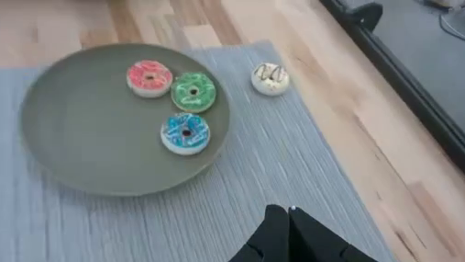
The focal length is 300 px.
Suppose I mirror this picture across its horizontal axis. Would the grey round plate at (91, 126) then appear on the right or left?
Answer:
left
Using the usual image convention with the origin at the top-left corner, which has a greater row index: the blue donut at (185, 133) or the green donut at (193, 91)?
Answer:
the blue donut
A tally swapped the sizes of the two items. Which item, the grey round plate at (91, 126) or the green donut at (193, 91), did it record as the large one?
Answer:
the green donut
